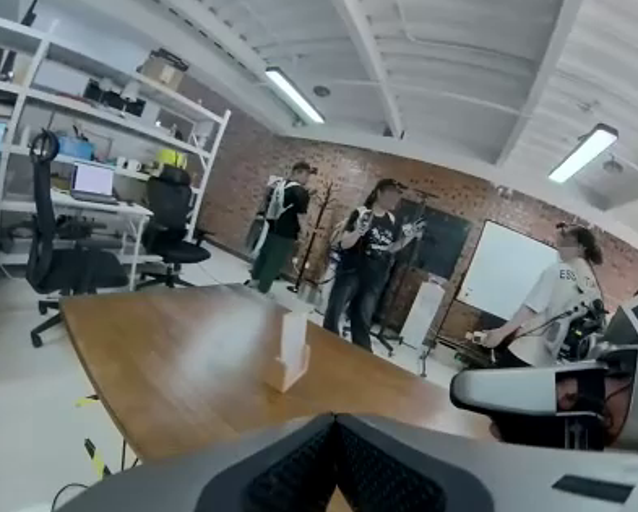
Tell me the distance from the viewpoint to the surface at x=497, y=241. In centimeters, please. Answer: 210.1 centimeters
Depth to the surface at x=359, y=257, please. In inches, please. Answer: 76.0 inches
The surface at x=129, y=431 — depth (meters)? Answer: 0.218 meters
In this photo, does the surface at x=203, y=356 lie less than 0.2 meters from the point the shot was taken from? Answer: no
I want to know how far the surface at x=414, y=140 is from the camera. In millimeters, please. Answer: 3383 millimeters
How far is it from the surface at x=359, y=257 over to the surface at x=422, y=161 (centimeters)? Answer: 228.0 centimeters
